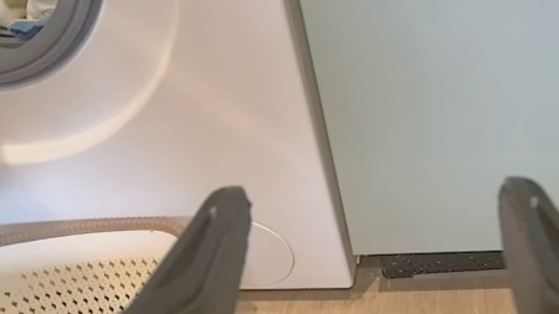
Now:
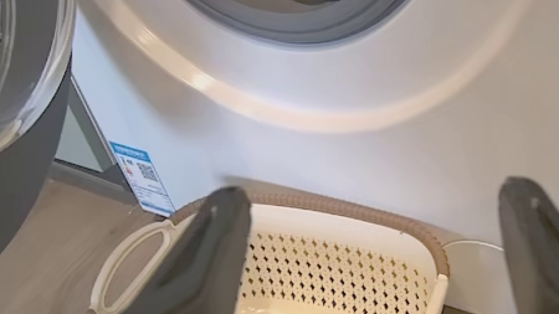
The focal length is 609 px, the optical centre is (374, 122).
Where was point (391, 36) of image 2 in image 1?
[91, 58]
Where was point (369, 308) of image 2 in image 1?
hidden
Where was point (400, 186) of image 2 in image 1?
[140, 190]
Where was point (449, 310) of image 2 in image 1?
hidden
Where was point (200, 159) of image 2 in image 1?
out of view
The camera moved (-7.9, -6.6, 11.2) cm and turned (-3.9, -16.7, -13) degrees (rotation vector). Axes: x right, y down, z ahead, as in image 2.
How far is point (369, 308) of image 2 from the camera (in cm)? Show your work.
Match in image 1: hidden, so can't triangulate
Depth: about 63.3 cm
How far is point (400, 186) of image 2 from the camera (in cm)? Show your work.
Match in image 1: (140, 190)
Lens distortion: small
Without the rotation = (140, 190) rotated by (3.9, 16.7, 13) degrees = (323, 114)
Parallax in x = 323 - 400 = -77 px
Pixels from centre = 323 - 374 = -51 px
Depth = (focal length * move right - pixels from centre * move ahead) / parallax = (609 * (-7.9) - (-51) * 11.2) / (-77) = (-4811.1 - (-571.2)) / (-77) = -4239.9 / (-77) = 55.1 cm
